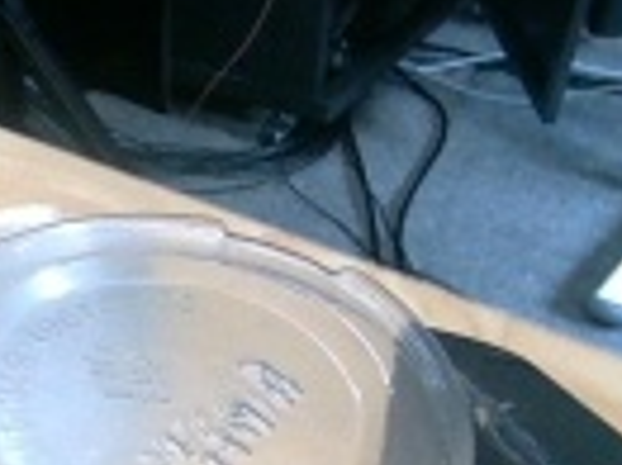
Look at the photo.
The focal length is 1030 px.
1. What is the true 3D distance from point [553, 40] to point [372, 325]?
Roughly 166 centimetres.
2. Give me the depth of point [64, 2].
Roughly 179 centimetres.
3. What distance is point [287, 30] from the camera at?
Roughly 172 centimetres.
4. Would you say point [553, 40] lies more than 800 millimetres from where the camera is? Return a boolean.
True
